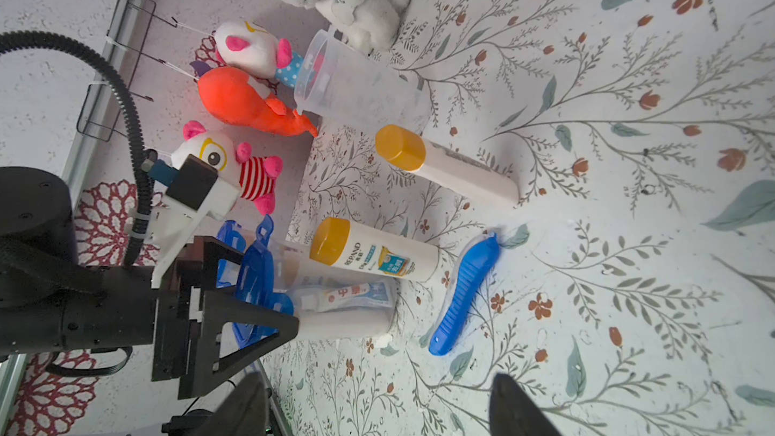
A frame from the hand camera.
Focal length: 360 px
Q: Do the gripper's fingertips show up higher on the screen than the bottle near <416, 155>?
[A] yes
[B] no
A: B
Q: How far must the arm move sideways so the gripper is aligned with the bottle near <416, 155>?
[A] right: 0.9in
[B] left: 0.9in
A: A
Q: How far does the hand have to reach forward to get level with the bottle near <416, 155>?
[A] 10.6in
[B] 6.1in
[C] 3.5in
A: B
